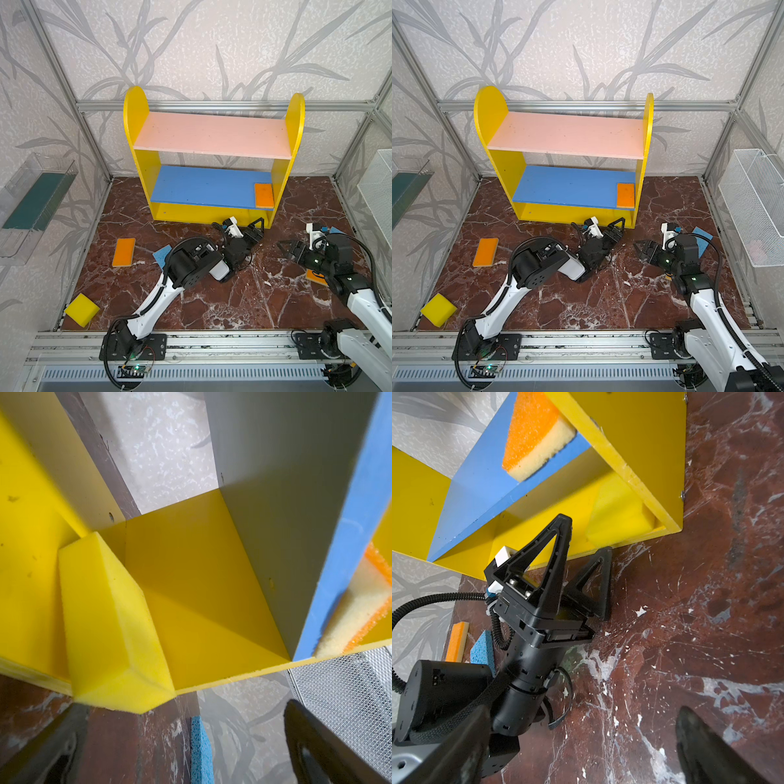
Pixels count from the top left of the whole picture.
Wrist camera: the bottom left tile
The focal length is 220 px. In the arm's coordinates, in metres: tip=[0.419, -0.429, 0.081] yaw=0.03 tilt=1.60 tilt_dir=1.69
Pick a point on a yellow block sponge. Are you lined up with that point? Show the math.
Yellow block sponge: pixel (110, 622)
Going straight down, the gripper lands at: (59, 745)
Gap right in the image ≈ -0.038 m (measured parallel to the ground, though from here the point appears right of the landing spot)
Gap up in the image ≈ 0.021 m
Image right, in the arm's axes = (cos(yaw), sin(yaw)) = (cos(0.03), sin(0.03)) = (1.000, 0.030)
Image up, in the arm's axes = (-sin(yaw), cos(yaw)) = (-0.030, 1.000)
Move = gap right × image right + gap up × image up = -0.038 × (1.000, 0.030) + 0.021 × (-0.030, 1.000) = (-0.039, 0.020) m
Target = tip + move = (0.419, -0.429) + (-0.039, 0.020) = (0.380, -0.409) m
Distance to move = √((-0.039)² + 0.020²) = 0.044 m
Lined up (within 0.02 m)? 0.044 ≥ 0.02, so no
